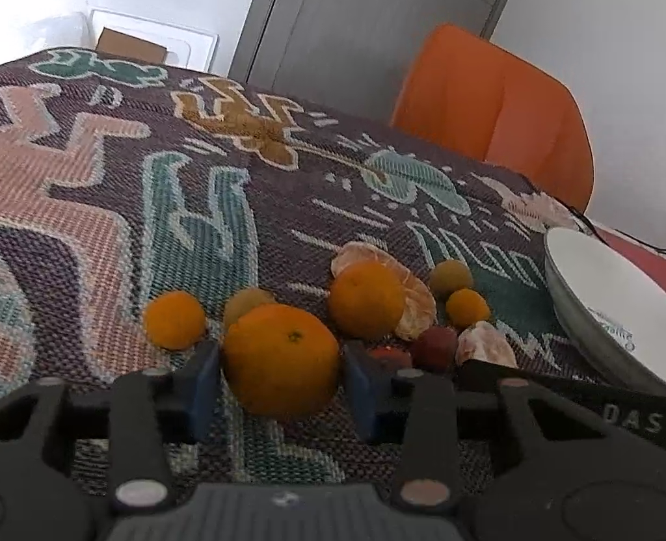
Q1. What's the distance to the orange at 280,361 from the camera position?
A1. 13.4 cm.

Q2. Checking: how far is the plate at 636,316 from my camera right now?
A2. 39.9 cm.

Q3. How much more remote from the camera is the spot at pixel 520,326 than the dark red fruit at 434,347?
A3. 7.6 cm.

Q4. What is the range offset of the spot at pixel 302,17 behind the spot at pixel 47,77?
A4. 119.2 cm.

Q5. Compute the depth of the spot at pixel 347,94 in camera coordinates.
A5. 173.6 cm.

Q6. I need to know which of the spot at pixel 635,162 and the spot at pixel 350,80 is farther from the camera.
A6. The spot at pixel 350,80.

Q7. Estimate how far from the lens the spot at pixel 257,67 is.
A7. 160.5 cm.

